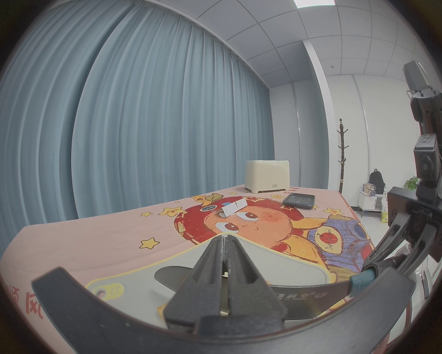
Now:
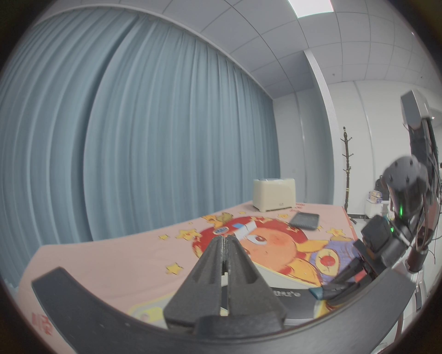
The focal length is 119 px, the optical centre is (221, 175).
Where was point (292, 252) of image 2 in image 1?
[287, 228]
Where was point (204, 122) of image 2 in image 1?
[197, 106]
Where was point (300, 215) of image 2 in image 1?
[295, 196]
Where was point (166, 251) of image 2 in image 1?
[145, 226]
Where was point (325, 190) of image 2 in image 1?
[319, 181]
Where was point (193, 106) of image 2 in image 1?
[186, 89]
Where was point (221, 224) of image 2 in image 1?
[209, 203]
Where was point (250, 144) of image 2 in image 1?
[244, 131]
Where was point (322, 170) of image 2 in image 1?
[316, 161]
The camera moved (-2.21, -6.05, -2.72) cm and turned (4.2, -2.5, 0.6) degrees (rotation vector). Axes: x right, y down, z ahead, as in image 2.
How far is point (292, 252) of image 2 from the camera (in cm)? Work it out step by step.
In image 1: (287, 228)
Lens distortion: too large to triangulate
Depth ~ 24.1 cm
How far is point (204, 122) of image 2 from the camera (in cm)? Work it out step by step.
In image 1: (197, 106)
Lens distortion: too large to triangulate
Depth ~ 117.2 cm
